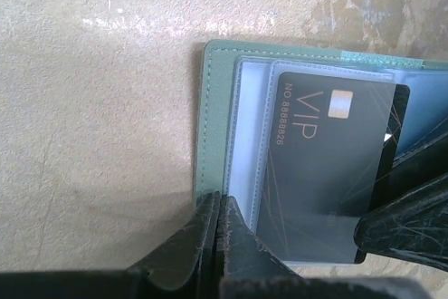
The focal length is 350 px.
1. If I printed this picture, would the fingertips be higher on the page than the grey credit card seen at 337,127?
no
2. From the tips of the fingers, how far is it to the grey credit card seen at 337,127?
approximately 58 millimetres
